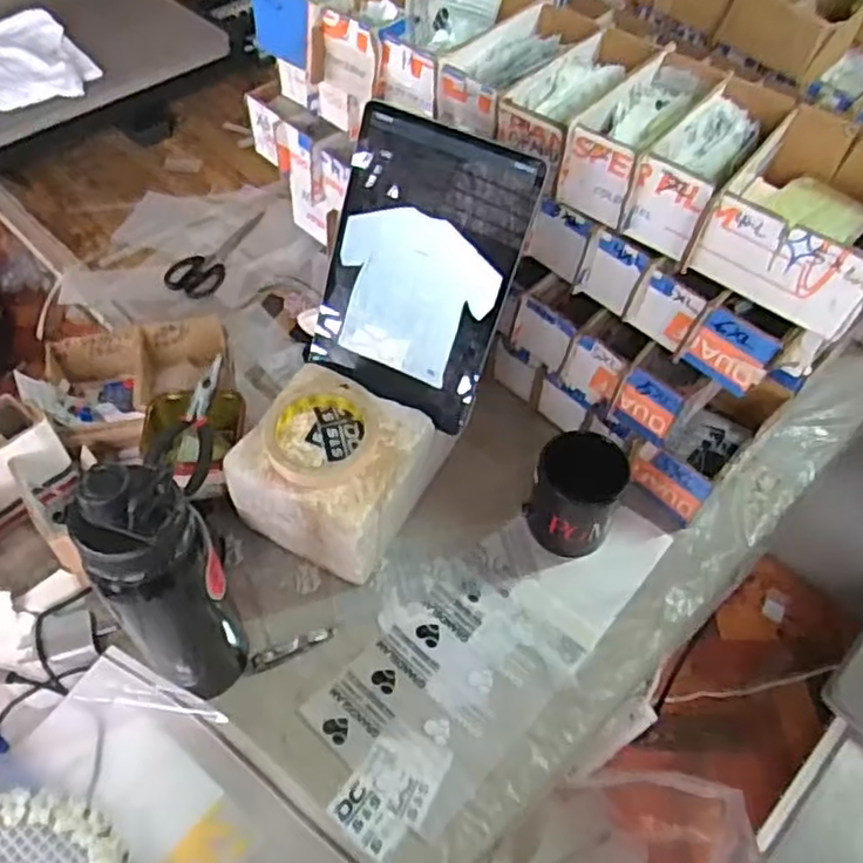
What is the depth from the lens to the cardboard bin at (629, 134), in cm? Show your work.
Edges: (673, 46), (561, 205)
True size across the view ≈ 16.7 cm
Size in pixels = √((673 - 561)² + (205 - 46)²) = 194 px
Focal length ≈ 760 px
Depth = focal length · true size / size in pixels = 760 · 16.7 / 194 = 65.4 cm
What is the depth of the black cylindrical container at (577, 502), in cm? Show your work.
Edges: (600, 433), (549, 552)
True size across the view ≈ 12.0 cm
Size in pixels = √((600 - 549)² + (552 - 433)²) = 129 px
Depth = focal length · true size / size in pixels = 760 · 12.0 / 129 = 70.7 cm
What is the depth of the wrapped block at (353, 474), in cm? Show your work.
Edges: (376, 395), (279, 546)
True size across the view ≈ 16.4 cm
Size in pixels = √((376 - 279)² + (546 - 395)²) = 179 px
Depth = focal length · true size / size in pixels = 760 · 16.4 / 179 = 69.6 cm
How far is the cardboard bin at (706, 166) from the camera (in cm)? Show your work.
Edges: (753, 82), (637, 243)
True size across the view ≈ 16.5 cm
Size in pixels = √((753 - 637)² + (243 - 82)²) = 198 px
Depth = focal length · true size / size in pixels = 760 · 16.5 / 198 = 63.3 cm
